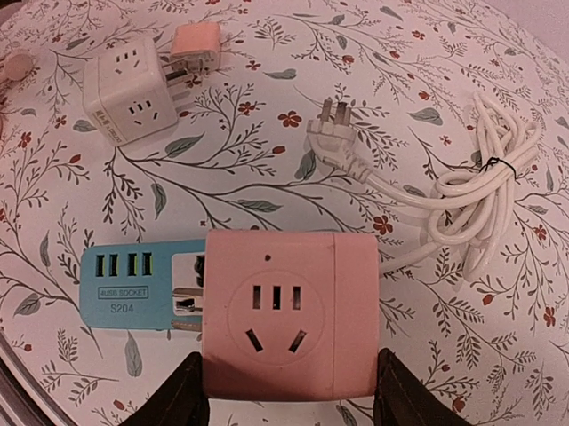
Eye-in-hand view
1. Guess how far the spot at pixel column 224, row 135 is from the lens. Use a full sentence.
The z-distance from the camera to the spot at pixel column 224, row 135 is 21.8cm.
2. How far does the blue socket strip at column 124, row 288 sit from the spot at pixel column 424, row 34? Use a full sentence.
The segment joining the spot at pixel column 424, row 34 and the blue socket strip at column 124, row 288 has a length of 37.3cm.
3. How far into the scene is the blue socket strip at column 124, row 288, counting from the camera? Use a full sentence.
From the viewpoint of this photo, the blue socket strip at column 124, row 288 is 14.8cm away.
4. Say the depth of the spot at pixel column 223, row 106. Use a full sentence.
Seen from the camera, the spot at pixel column 223, row 106 lies at a depth of 22.8cm.
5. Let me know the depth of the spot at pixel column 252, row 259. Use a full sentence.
The camera sees the spot at pixel column 252, row 259 at a depth of 9.7cm.
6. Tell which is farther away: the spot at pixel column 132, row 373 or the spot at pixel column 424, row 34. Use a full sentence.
Between the spot at pixel column 132, row 373 and the spot at pixel column 424, row 34, the object deeper in the scene is the spot at pixel column 424, row 34.
